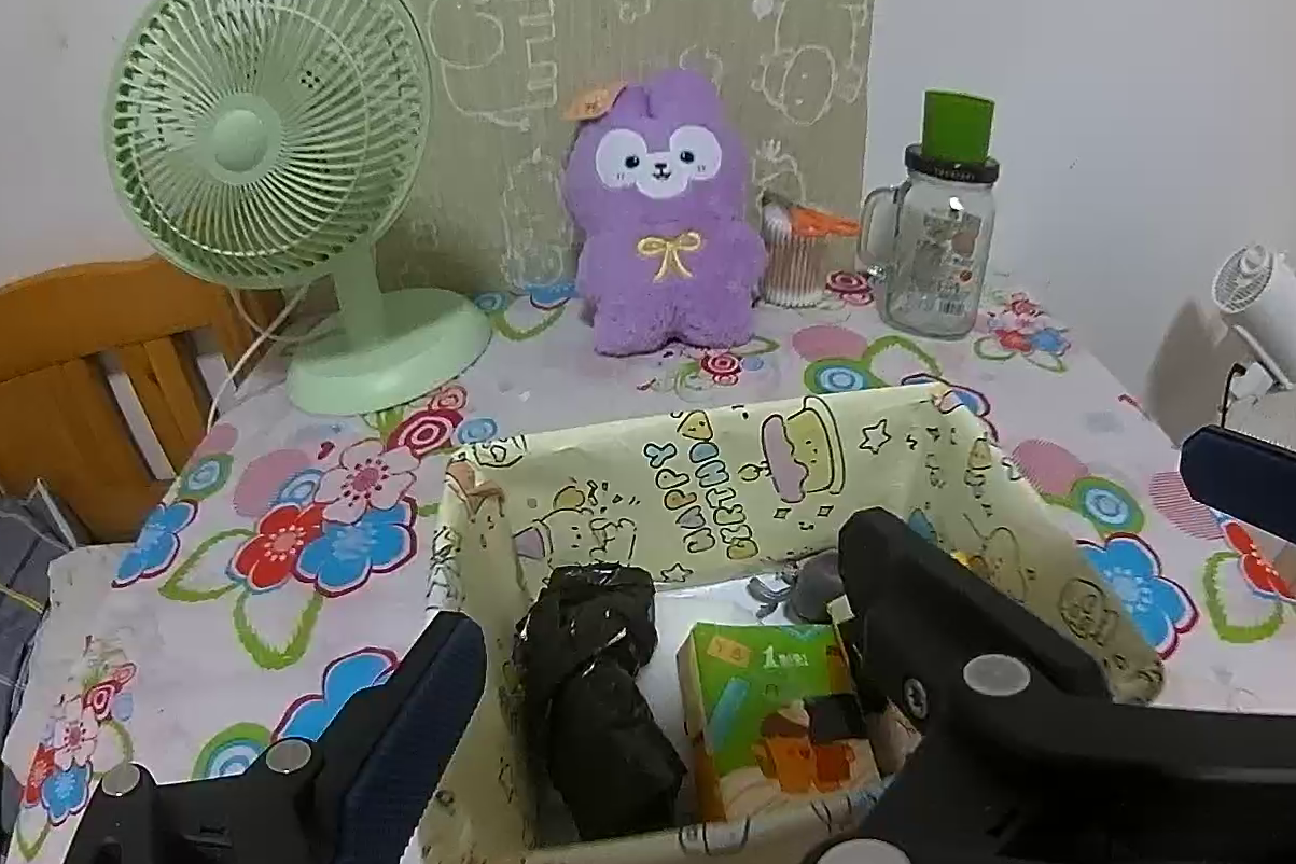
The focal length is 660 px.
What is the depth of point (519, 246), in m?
0.556
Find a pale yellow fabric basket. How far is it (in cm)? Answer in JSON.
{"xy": [687, 496], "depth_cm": 25.1}
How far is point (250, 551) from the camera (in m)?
0.310
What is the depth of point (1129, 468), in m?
0.369
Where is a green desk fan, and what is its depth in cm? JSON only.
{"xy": [268, 92], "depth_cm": 24.9}
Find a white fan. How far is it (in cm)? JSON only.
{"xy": [1285, 311], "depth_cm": 48.7}
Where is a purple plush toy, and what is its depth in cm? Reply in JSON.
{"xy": [657, 175], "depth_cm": 44.1}
